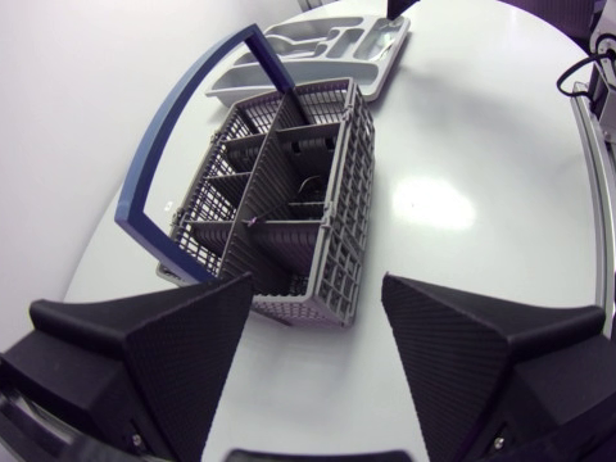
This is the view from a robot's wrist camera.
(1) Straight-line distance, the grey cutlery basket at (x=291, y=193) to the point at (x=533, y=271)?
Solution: 10.1 inches.
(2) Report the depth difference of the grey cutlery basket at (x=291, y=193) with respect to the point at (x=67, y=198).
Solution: -8.1 inches.
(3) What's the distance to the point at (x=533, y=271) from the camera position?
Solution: 8.5 inches.
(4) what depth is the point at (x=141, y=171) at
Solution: 5.3 inches.
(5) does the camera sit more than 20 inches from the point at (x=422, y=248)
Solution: No.
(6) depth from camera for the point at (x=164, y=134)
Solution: 5.7 inches.
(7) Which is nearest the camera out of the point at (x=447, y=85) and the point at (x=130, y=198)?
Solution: The point at (x=130, y=198).
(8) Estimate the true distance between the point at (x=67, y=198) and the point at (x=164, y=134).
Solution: 23.4 inches.
